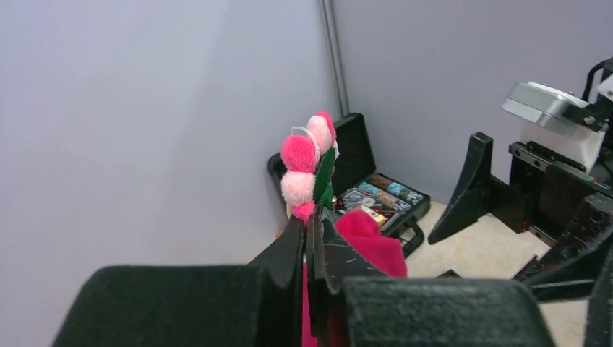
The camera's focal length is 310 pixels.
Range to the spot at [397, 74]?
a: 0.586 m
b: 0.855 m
b
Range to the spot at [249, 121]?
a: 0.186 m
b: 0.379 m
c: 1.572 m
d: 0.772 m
d
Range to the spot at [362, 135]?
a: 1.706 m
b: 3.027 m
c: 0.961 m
c
